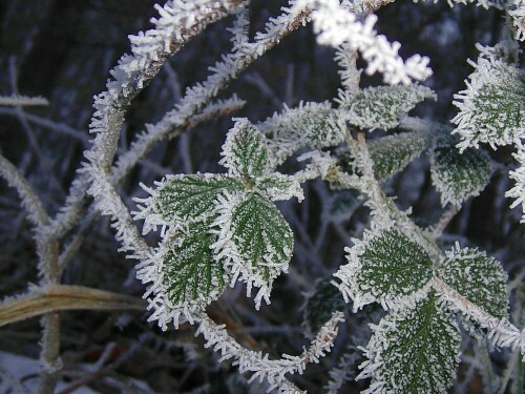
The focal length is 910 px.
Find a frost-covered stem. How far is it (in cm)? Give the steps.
Location: (209, 87)
Edge pixels: (117, 167), (306, 9)
Size in the image = sqrt((306 - 117)**2 + (167 - 9)**2) = 246 px
Actual size ~ 9.0 cm
Depth = focal length * actual size / size in the image = 910 * 9.0 / 246 = 33.3 cm
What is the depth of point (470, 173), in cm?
33.5
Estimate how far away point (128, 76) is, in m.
0.26
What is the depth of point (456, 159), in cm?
33.9
